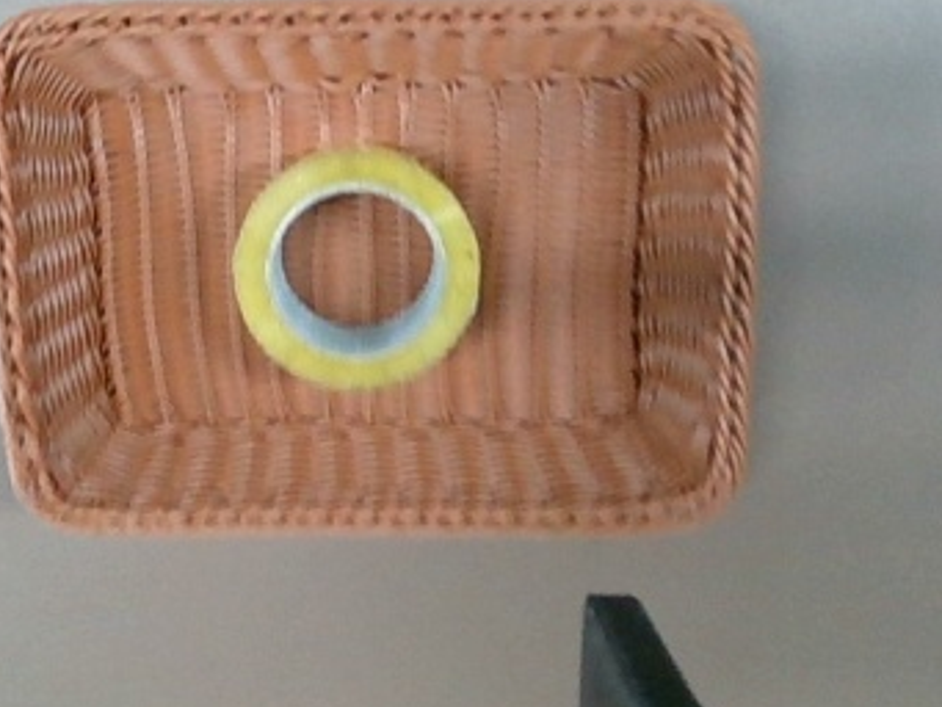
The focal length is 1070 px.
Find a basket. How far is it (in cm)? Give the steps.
Pixel: (357, 15)
Opposite edges: (368, 1), (368, 528)
Apparent span = 528 - 1 = 527 px
Physical span ≈ 24.2 cm
Depth = focal length × physical span / apparent span = 1070 × 24.2 / 527 = 49.1 cm
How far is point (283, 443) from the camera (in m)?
0.548
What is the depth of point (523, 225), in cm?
53.7
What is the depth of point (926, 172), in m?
0.532
